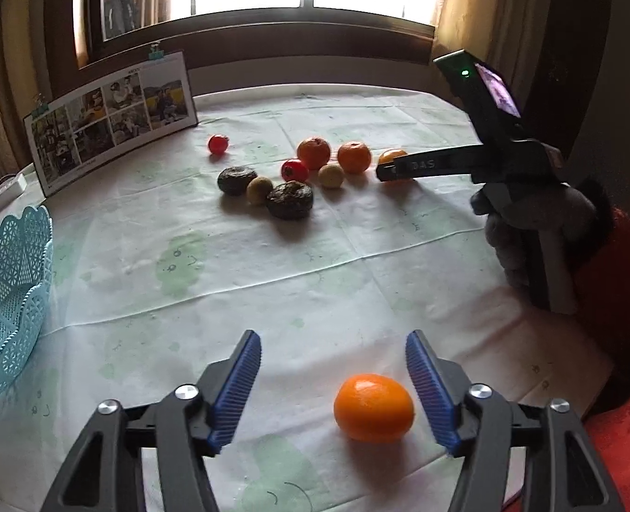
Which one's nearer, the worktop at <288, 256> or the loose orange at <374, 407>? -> loose orange
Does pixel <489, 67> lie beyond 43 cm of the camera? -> No.
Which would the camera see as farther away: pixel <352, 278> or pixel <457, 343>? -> pixel <352, 278>
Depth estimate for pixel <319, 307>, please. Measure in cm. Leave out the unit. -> 19.1
